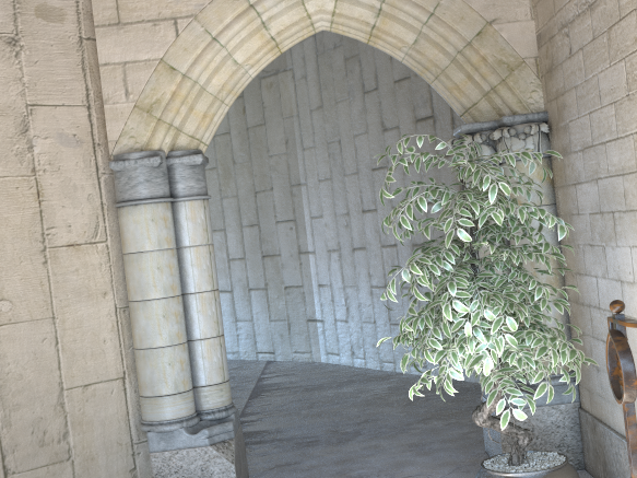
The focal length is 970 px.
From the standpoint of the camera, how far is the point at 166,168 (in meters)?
4.76

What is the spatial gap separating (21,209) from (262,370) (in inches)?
208

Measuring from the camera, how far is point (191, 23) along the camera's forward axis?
4.70 metres

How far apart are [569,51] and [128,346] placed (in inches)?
99.7

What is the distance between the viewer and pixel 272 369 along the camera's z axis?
956 centimetres

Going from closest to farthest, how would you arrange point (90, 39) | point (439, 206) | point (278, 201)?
1. point (439, 206)
2. point (90, 39)
3. point (278, 201)

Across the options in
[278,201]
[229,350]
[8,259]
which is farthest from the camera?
[229,350]

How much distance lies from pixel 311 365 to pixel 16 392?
5198 mm

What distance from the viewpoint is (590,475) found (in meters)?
4.54

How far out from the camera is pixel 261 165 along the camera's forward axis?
33.0 ft

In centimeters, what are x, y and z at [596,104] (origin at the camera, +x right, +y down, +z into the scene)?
(111, -54, 383)

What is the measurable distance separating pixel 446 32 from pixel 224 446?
7.47 feet

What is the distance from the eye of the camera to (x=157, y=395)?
4651 millimetres

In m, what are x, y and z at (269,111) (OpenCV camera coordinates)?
(-0.50, -1.31, 9.89)

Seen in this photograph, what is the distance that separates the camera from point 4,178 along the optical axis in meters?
4.49

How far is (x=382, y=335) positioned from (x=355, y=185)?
1.36 meters

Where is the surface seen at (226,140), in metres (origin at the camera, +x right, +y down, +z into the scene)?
(-0.99, -1.06, 10.46)

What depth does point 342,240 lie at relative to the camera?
9.01 meters

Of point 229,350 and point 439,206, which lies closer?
point 439,206

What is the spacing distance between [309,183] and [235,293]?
1.80m

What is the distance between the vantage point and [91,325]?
4.73 metres

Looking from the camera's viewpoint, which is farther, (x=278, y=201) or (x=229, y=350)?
(x=229, y=350)

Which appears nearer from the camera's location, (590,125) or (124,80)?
(590,125)
